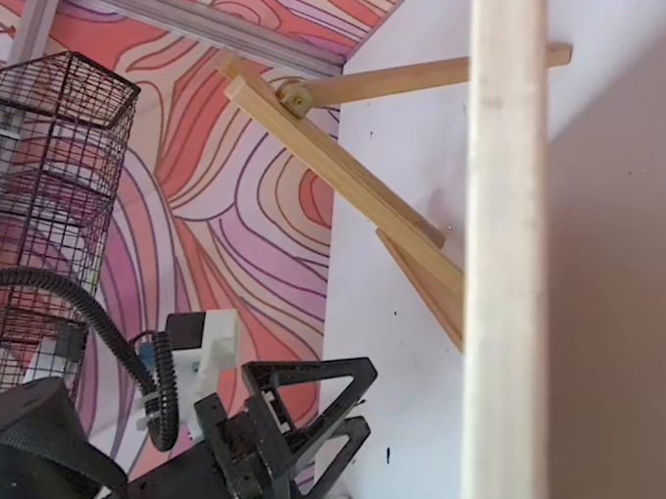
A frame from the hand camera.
Camera-to-surface at (108, 193) range, in mm? Just the number.
Answer: 851
how far is it the surface at (34, 128) to the surface at (281, 236)
[mm] Just the number.
Answer: 302
Along the viewing direction, how far away is the surface at (213, 182), in mm? Just the number.
Answer: 935
Tell me whether the surface at (34, 128) is closer to the camera than the surface at (230, 33).
Answer: Yes.
